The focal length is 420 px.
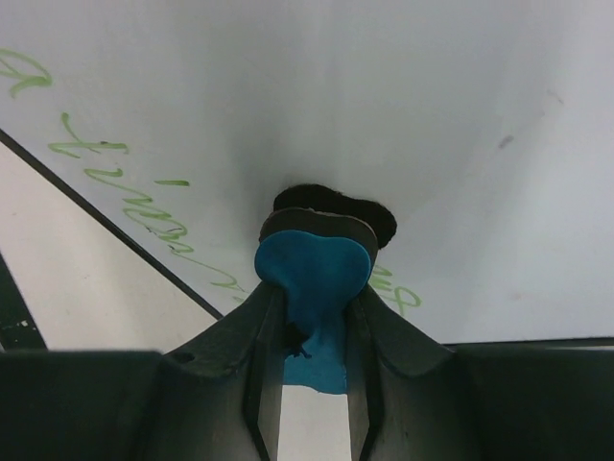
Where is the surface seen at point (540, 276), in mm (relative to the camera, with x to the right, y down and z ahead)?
(75, 15, 131)

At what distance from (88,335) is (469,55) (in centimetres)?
21.2

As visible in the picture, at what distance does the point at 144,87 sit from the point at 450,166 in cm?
8.5

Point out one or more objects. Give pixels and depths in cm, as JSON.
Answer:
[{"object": "blue-and-black eraser", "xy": [315, 260], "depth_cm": 11.7}]

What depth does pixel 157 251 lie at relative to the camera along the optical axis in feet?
0.571

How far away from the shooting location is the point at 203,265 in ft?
0.570

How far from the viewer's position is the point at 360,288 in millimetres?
119

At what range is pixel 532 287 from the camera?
0.444ft

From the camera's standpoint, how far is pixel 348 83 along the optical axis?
0.100 metres

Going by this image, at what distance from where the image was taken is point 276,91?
0.106 m

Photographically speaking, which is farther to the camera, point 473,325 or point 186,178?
point 473,325

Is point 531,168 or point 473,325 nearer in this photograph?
point 531,168

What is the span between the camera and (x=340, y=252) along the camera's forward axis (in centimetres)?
11.4

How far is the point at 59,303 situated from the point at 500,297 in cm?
19.7

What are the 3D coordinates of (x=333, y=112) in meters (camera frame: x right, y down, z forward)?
(0.007, -0.030, 0.106)

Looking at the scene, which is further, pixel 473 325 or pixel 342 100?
pixel 473 325

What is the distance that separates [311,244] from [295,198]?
21mm

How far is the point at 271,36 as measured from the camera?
0.097 metres
